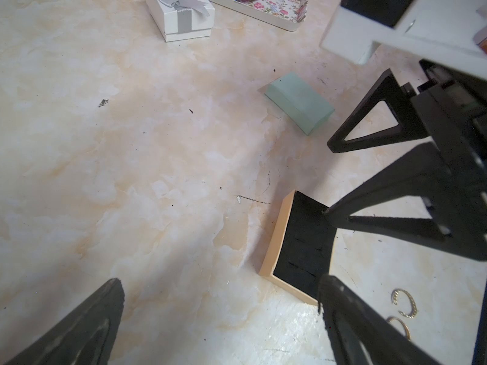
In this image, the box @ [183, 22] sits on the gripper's left.
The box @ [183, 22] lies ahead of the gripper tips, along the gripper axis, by 11 in.
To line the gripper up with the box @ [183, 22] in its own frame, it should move 2 in to the left and 5 in up.
